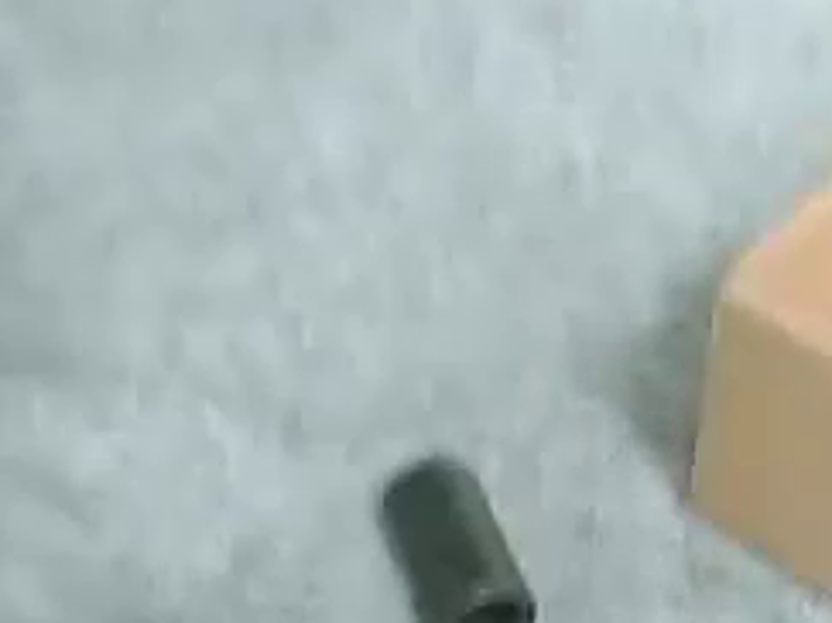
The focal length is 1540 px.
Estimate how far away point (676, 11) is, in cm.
40.7
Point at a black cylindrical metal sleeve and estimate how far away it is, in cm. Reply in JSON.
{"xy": [446, 535], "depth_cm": 26.1}
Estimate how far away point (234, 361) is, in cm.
31.2
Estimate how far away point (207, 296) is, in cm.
32.7
